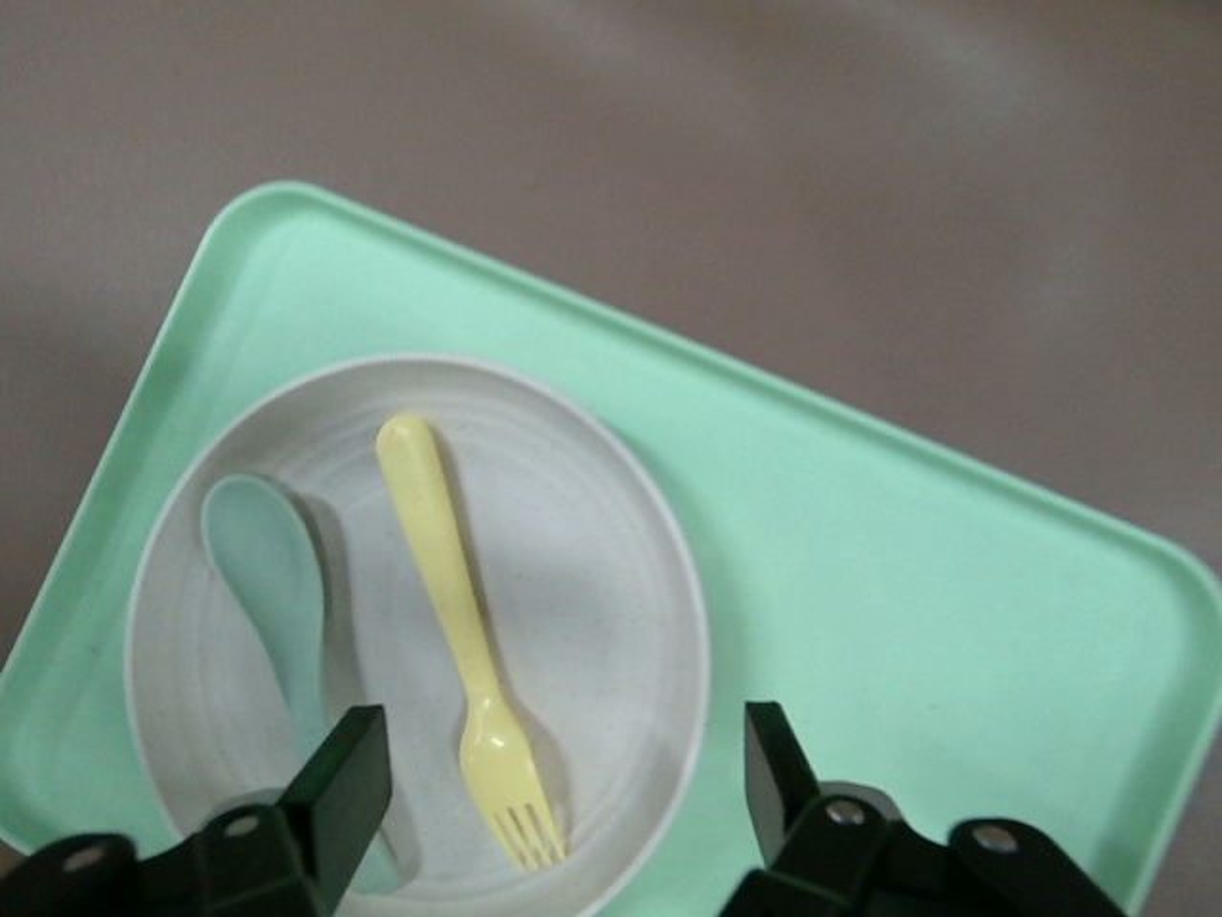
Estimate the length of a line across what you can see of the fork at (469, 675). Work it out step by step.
Physical size: about 15.7 cm
Edges: (389, 420), (531, 868)
Size in pixels = sqrt((531 - 389)^2 + (868 - 420)^2) = 470 px
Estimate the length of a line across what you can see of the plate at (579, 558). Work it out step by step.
Physical size: about 19.6 cm
Edges: (126, 635), (707, 635)
Size in pixels = 707 - 126 = 581 px
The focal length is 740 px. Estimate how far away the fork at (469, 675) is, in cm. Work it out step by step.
Distance from the camera = focal length * physical size / size in pixels = 740 * 15.7 / 470 = 24.7 cm
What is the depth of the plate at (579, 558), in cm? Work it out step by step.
Distance from the camera = focal length * physical size / size in pixels = 740 * 19.6 / 581 = 25.0 cm
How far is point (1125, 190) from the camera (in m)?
0.247
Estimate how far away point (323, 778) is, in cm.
12.5
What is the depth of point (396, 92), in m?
0.284
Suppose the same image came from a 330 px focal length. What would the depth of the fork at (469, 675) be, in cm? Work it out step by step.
Distance from the camera = focal length * physical size / size in pixels = 330 * 15.7 / 470 = 11.0 cm
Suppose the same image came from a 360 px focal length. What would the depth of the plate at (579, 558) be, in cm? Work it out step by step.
Distance from the camera = focal length * physical size / size in pixels = 360 * 19.6 / 581 = 12.1 cm
